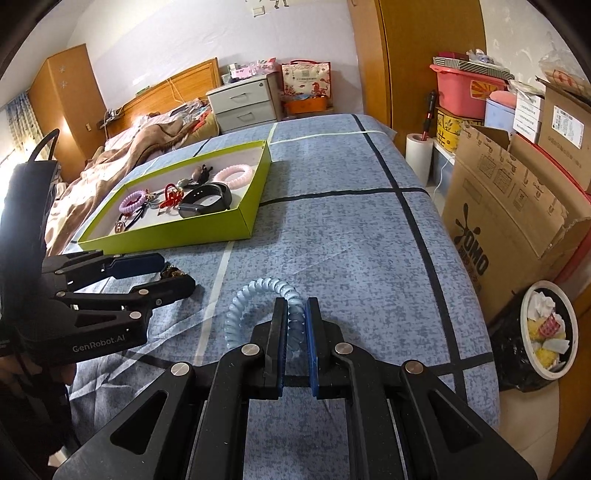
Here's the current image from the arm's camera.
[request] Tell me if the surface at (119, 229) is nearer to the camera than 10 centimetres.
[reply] Nope
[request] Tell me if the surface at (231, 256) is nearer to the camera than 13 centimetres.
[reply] Nope
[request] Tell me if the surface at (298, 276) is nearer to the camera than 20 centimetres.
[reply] Yep
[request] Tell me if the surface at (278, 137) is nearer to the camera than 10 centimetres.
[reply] Nope
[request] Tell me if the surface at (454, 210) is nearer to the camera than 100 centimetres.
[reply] Yep
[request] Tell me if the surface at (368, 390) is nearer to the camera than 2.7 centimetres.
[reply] Nope
